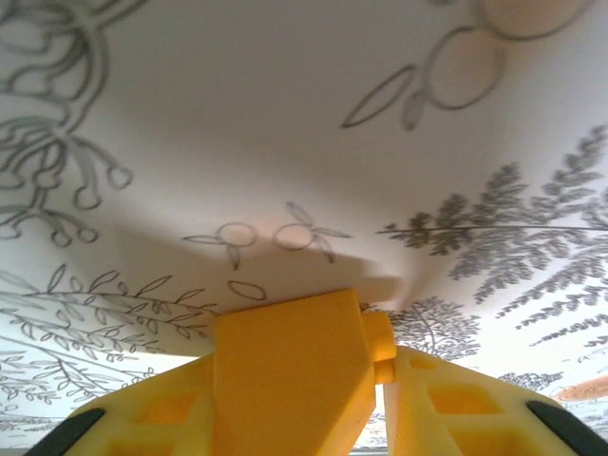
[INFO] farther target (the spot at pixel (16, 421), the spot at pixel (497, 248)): The spot at pixel (16, 421)
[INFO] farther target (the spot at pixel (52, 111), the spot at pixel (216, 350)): The spot at pixel (216, 350)
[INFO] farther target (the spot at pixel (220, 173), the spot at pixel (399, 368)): The spot at pixel (399, 368)
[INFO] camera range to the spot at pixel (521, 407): 6 centimetres
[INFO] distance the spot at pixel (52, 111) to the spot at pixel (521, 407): 8 centimetres
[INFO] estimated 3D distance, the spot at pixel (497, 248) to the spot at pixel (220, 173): 5 centimetres
